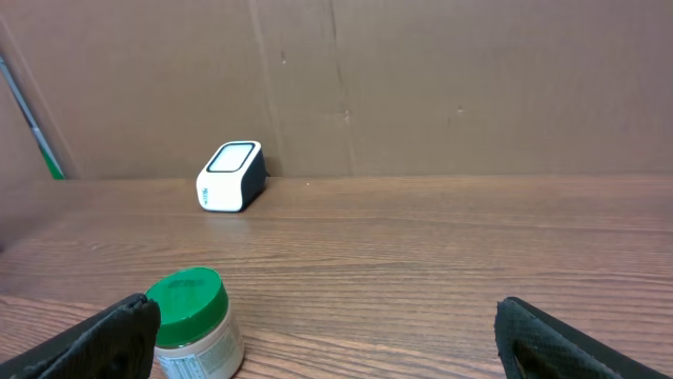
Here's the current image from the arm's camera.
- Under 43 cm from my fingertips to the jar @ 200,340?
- yes
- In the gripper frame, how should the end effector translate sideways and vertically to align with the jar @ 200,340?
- left: 10.2 cm, then down: 14.2 cm
